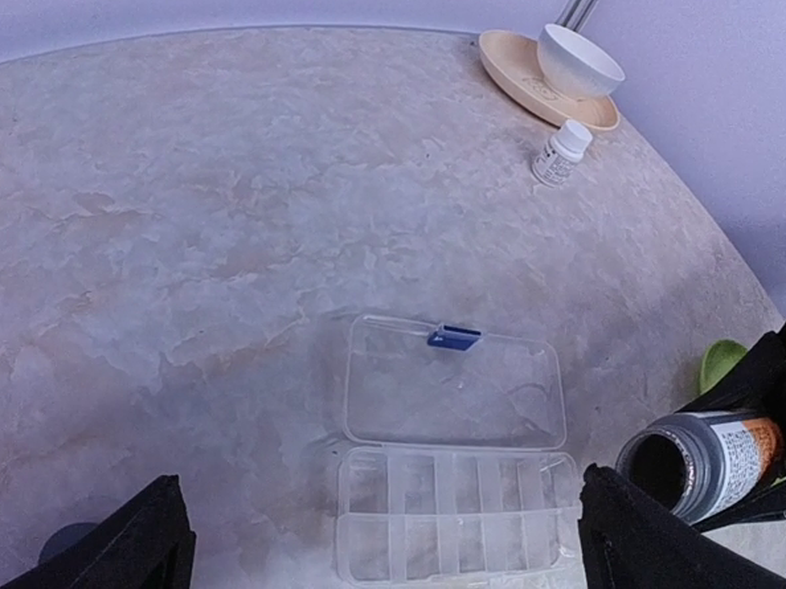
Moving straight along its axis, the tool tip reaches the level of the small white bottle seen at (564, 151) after 32 cm.
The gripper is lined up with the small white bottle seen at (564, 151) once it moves 16 cm to the right and 2 cm up.
